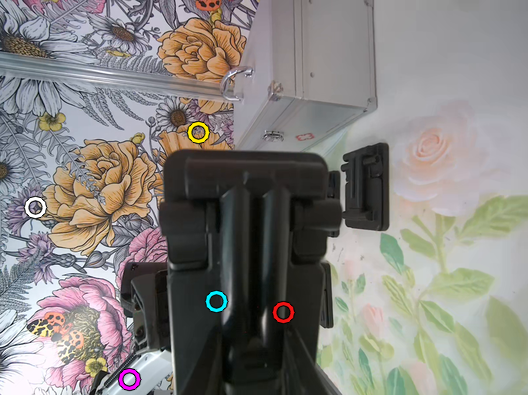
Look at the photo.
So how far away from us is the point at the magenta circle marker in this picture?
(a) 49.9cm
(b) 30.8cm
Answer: b
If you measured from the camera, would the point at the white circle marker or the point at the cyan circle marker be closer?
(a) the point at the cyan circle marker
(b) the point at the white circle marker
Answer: a
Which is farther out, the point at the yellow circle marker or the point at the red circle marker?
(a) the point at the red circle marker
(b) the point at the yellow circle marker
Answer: b
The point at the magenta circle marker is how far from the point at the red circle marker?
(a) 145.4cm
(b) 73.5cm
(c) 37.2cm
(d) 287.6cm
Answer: c
